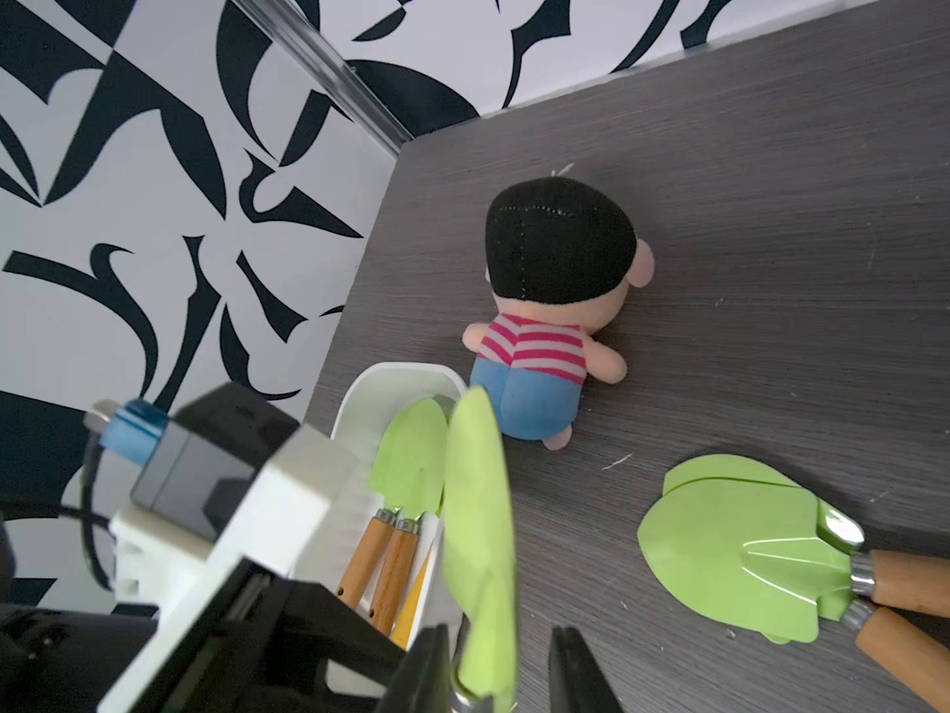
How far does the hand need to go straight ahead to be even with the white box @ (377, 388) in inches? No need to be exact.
12 inches

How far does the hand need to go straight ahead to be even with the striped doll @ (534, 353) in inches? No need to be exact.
9 inches

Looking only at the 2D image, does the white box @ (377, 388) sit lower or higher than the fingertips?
higher

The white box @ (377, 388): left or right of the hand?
left

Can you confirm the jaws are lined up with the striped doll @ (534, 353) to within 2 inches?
yes

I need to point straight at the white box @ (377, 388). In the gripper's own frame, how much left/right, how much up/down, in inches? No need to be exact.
5 inches left / 4 inches down

